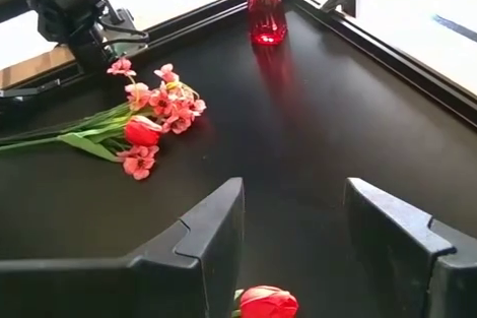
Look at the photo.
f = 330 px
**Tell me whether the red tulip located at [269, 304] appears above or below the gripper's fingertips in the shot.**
below

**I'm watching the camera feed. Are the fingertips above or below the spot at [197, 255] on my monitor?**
above

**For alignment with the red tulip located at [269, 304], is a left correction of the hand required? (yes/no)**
yes

